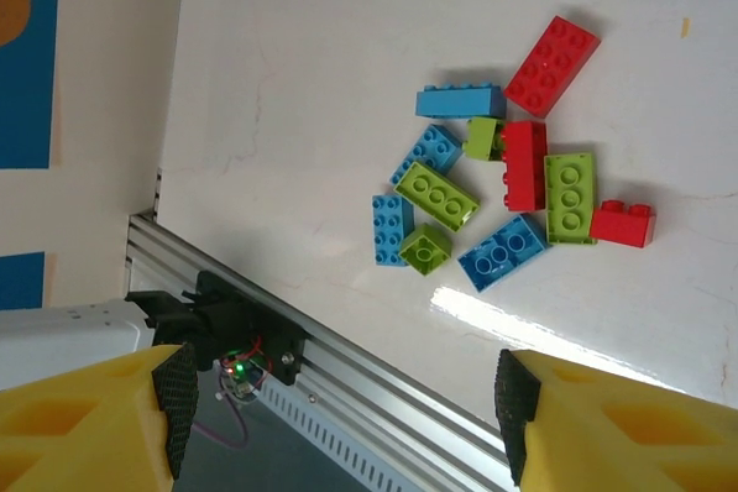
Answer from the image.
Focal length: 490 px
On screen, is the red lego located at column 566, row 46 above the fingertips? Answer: Yes.
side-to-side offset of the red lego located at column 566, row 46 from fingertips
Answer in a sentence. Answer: Lining my fingers up with the red lego located at column 566, row 46 takes a sideways move of 0.151 m to the right.
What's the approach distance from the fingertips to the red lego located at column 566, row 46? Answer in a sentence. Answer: Along where the gripper points, the separation between its tips and the red lego located at column 566, row 46 is 0.274 m.
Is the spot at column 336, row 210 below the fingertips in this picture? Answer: No.
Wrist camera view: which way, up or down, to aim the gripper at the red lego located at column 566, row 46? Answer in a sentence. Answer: For the fingers to point right at the red lego located at column 566, row 46, the wrist-cam view says move up.
